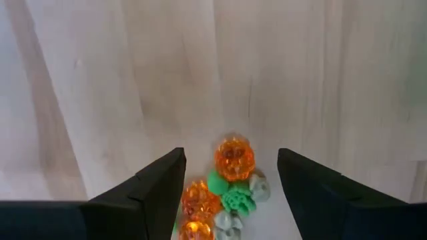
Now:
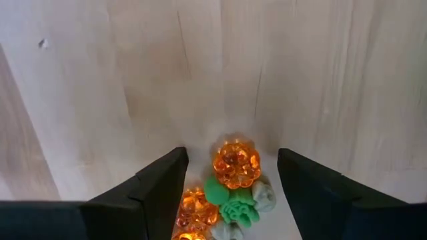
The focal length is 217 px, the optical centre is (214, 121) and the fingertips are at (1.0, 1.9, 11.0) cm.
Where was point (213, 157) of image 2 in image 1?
[213, 153]
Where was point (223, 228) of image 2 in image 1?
[225, 217]
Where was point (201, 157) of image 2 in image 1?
[204, 153]
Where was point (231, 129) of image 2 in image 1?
[228, 129]
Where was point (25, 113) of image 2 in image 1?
[62, 120]
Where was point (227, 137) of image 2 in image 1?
[226, 135]
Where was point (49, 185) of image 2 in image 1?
[77, 179]
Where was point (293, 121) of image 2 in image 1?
[282, 121]
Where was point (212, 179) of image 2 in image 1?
[213, 172]
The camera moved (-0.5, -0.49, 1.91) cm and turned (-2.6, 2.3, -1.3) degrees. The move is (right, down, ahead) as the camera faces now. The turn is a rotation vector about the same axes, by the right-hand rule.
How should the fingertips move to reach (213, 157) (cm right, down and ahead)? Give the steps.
Match in image 1: (213, 153)
Lens distortion: small
Without the rotation = (213, 153) rotated by (2.6, -2.3, 1.3) degrees = (204, 143)
Shift in y = 143 - 157 = -14 px
Pixels from centre = 143 - 121 = 22 px
Depth = (focal length * move down - pixels from centre * move ahead) / shift = (217 * (-0.49) - 22 * 1.91) / (-14) = (-106.33 - 42.02) / (-14) = -148.35 / (-14) = 10.6 cm
Right of the camera = (x - centre x) * depth / focal length = (213 - 214) * 10.6 / 217 = 0.0 cm
Down from the camera = (y - centre y) * depth / focal length = (157 - 121) * 10.6 / 217 = 1.8 cm
From the fingertips = (right, down, depth) - fingertips = (0.0, 1.8, 10.6) - (1.0, 1.9, 11.0) = (-1.0, -0.1, -0.4) cm
Between the fingers? yes
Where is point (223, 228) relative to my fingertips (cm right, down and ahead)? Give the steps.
Match in image 1: (225, 217)
Lens distortion: small
Without the rotation = (225, 217) rotated by (2.6, -2.3, 1.3) degrees = (214, 205)
Shift in y = 205 - 228 = -23 px
Pixels from centre = 205 - 121 = 84 px
Depth = (focal length * move down - pixels from centre * move ahead) / shift = (217 * (-0.49) - 84 * 1.91) / (-23) = (-106.33 - 160.44) / (-23) = -266.77 / (-23) = 11.6 cm
Right of the camera = (x - centre x) * depth / focal length = (223 - 214) * 11.6 / 217 = 0.5 cm
Down from the camera = (y - centre y) * depth / focal length = (228 - 121) * 11.6 / 217 = 5.7 cm
From the fingertips = (right, down, depth) - fingertips = (0.5, 5.7, 11.6) - (1.0, 1.9, 11.0) = (-0.5, 3.8, 0.6) cm
Between the fingers? no
